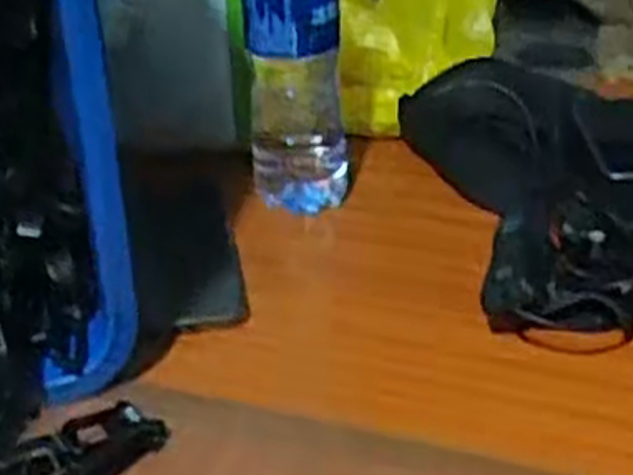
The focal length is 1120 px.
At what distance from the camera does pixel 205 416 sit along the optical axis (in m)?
0.605

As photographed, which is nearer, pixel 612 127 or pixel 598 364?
pixel 598 364

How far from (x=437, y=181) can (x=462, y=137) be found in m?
0.038

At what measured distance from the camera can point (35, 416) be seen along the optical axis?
611 mm

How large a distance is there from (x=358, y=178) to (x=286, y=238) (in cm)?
9.5

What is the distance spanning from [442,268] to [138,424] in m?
0.243

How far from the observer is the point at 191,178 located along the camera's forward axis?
0.859 m

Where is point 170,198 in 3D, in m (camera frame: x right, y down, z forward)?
(-0.113, -0.030, 0.866)

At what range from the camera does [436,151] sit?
2.724 feet

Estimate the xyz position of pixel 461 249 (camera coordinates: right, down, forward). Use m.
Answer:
(0.097, 0.008, 0.752)

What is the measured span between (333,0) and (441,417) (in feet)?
0.915

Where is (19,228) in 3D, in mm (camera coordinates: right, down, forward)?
(-157, -5, 593)

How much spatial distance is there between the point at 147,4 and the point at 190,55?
1.93 inches

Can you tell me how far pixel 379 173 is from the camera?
848 mm

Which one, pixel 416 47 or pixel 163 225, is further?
pixel 416 47

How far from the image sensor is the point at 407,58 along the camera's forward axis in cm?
98.6

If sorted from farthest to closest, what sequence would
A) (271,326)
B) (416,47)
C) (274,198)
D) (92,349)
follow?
(416,47) > (274,198) > (271,326) > (92,349)

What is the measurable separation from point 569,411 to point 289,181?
0.273 metres

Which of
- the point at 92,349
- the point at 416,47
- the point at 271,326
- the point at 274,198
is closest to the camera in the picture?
the point at 92,349

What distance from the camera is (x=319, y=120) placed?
2.515 feet

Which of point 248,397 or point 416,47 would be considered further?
point 416,47

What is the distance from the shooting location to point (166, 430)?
1.933 feet

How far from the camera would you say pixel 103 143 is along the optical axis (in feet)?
1.825
